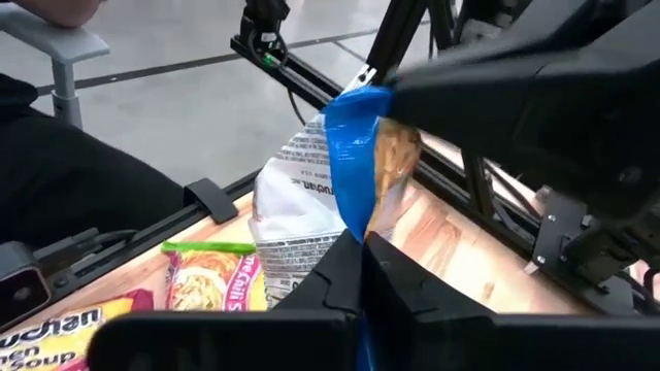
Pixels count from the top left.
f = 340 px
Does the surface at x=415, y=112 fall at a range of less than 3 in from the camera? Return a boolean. False
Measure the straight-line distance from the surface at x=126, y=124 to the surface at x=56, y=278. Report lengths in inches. 61.3 in
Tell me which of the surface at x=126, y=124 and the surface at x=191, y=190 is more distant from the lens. The surface at x=126, y=124
